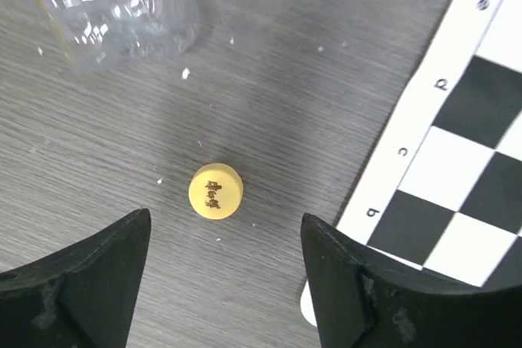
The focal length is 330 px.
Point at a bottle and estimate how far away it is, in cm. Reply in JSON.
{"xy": [115, 32], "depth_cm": 11.8}
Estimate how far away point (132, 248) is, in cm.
12.7
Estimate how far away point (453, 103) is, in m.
0.166
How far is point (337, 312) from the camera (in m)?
0.100
